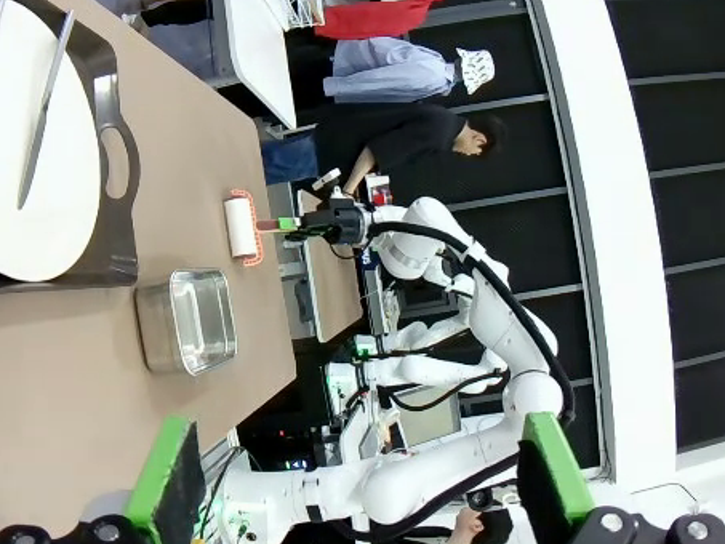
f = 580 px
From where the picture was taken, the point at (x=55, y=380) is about 0.47 m away.
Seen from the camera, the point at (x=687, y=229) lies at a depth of 4.39 m.
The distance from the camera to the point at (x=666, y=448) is 4.27 m.
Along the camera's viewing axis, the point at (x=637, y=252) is 4.37 m out.
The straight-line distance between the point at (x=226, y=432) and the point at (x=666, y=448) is 4.58 m.
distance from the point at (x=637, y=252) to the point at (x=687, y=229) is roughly 0.55 m
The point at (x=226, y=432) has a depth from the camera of 0.84 m.
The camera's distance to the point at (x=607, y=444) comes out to 4.48 m.
